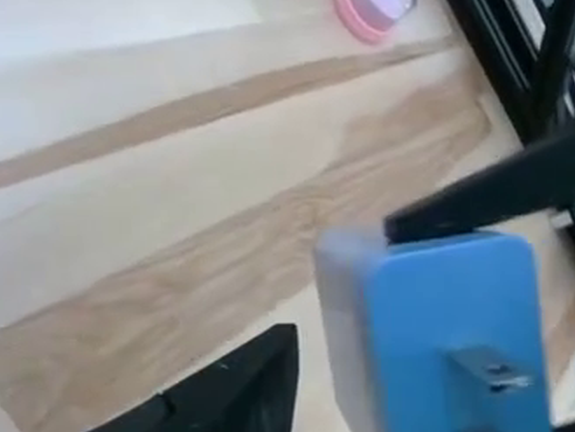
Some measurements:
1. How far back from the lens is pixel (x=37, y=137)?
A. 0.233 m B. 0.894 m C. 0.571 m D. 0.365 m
A. 0.233 m
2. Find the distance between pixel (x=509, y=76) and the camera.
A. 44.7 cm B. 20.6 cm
A. 44.7 cm
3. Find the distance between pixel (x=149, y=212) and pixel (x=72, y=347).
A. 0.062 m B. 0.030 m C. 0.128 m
A. 0.062 m
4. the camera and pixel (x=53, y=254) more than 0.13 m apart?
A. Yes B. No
A. Yes
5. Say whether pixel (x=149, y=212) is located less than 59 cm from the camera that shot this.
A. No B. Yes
B. Yes
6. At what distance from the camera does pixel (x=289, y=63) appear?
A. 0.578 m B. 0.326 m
B. 0.326 m
